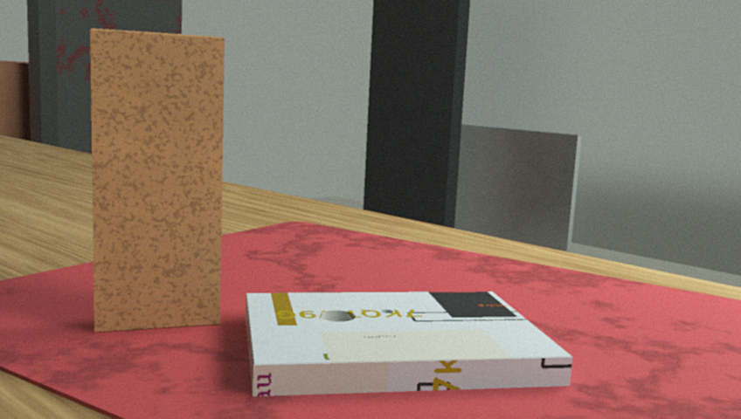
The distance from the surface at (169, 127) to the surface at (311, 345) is 13 cm.
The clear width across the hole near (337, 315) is 2 cm.
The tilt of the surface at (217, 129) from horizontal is 90°.
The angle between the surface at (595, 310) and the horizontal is 0°.
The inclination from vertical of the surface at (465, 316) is 90°.
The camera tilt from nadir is 80°.
